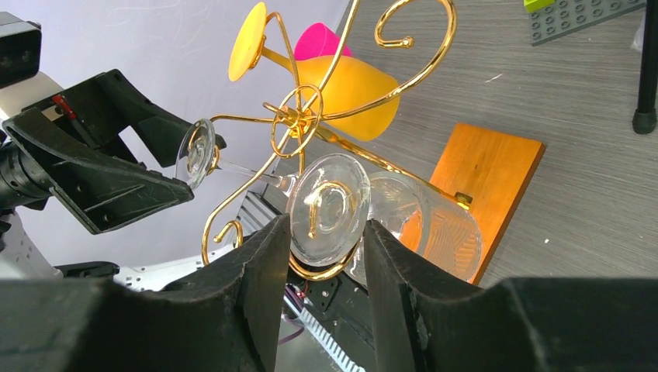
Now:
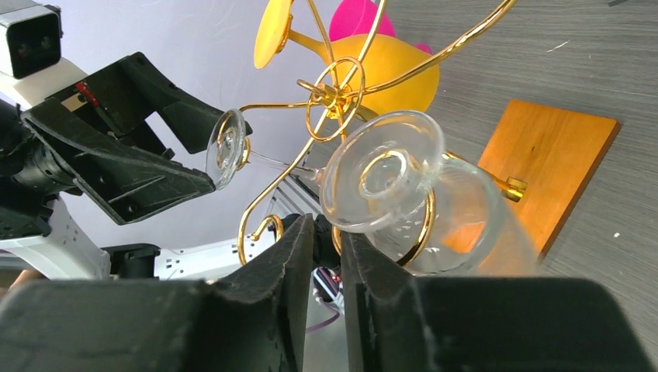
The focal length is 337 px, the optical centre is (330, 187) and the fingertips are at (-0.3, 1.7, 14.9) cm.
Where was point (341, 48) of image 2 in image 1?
[310, 66]
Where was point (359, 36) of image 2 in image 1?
[325, 57]
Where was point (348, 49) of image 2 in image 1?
[315, 69]
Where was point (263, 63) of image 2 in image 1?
[236, 77]
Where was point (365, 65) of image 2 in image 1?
[325, 92]
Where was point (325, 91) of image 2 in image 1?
[288, 113]
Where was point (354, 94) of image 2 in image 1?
[313, 118]
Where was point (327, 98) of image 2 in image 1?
[290, 119]
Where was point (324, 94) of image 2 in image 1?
[287, 116]
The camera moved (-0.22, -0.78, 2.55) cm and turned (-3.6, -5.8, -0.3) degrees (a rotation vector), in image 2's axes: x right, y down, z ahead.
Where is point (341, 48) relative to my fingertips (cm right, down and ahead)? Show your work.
Match in image 1: (310, 66)
Lens distortion: small
Without the rotation = (310, 66) rotated by (3.6, 5.8, 0.3) degrees = (345, 42)
Shift in y = 42 - 48 = -6 px, too small to triangulate
Depth by eye ~ 32.0 cm
Right of the camera = (x - centre x) * depth / focal length = (341 - 330) * 32.0 / 337 = 1.0 cm
Down from the camera = (y - centre y) * depth / focal length = (48 - 187) * 32.0 / 337 = -13.2 cm
Offset = (right, down, depth) - fingertips = (1.0, -13.2, 32.0) - (-0.3, 1.7, 14.9) = (1.3, -14.9, 17.1) cm
Would the fingertips close on that exact spot? no
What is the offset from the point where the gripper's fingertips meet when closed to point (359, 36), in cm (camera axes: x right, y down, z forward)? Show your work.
Match in image 1: (325, 57)
Lens distortion: small
Without the rotation = (325, 57) rotated by (3.6, 5.8, 0.3) degrees = (360, 32)
Shift in y = 32 - 36 = -4 px, too small to triangulate
Depth by eye ~ 33.2 cm
Right of the camera = (x - centre x) * depth / focal length = (359 - 330) * 33.2 / 337 = 2.9 cm
Down from the camera = (y - centre y) * depth / focal length = (36 - 187) * 33.2 / 337 = -14.9 cm
Offset = (right, down, depth) - fingertips = (2.9, -14.9, 33.2) - (-0.3, 1.7, 14.9) = (3.2, -16.6, 18.3) cm
Would the fingertips close on that exact spot? no
